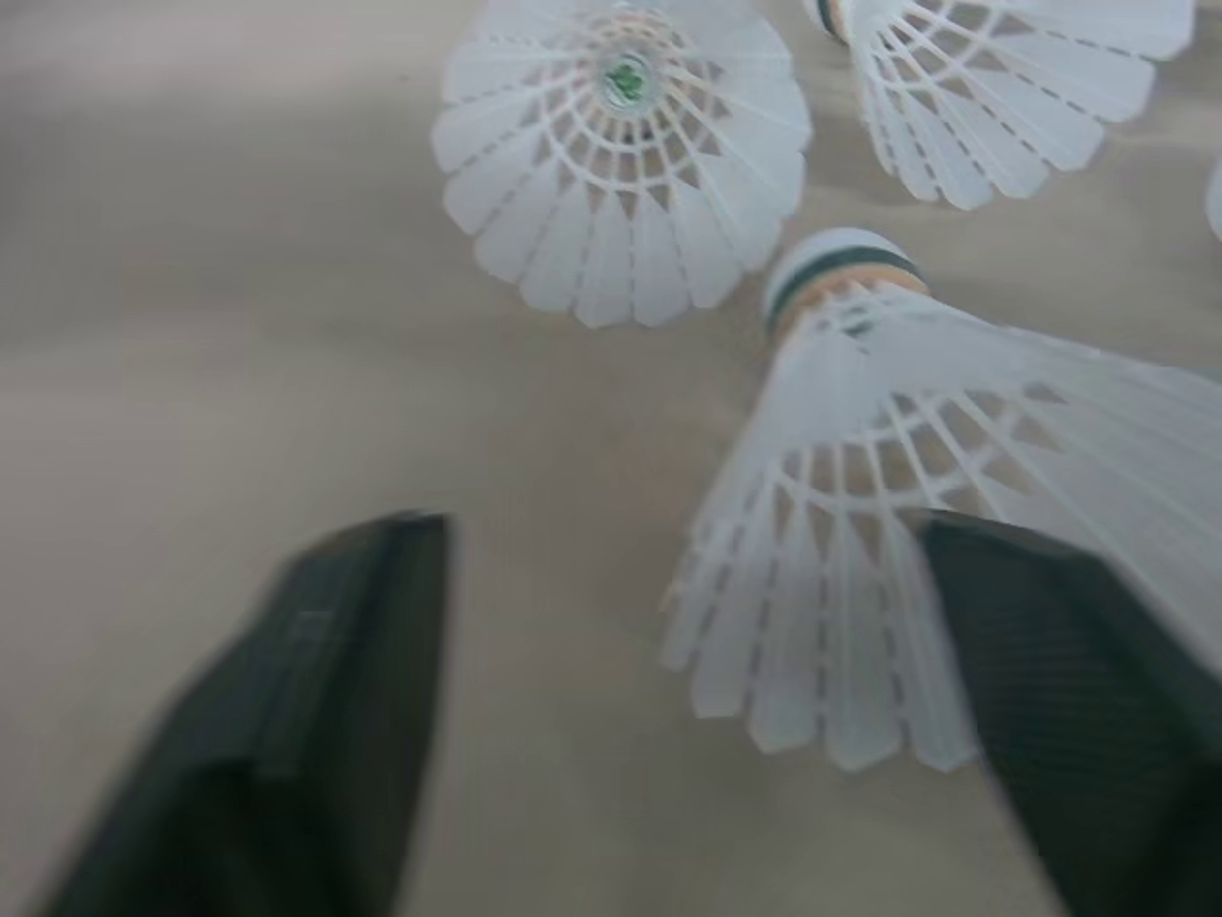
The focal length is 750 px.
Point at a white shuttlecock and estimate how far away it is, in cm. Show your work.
Location: (621, 142)
Opposite edges: (440, 163), (804, 163)
Size in the image = 804 - 440 = 364 px
True size ≈ 7.3 cm
Depth = focal length × true size / size in the image = 750 × 7.3 / 364 = 15.0 cm
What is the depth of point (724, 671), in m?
0.093
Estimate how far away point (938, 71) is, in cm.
13.5
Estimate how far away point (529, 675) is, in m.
0.091
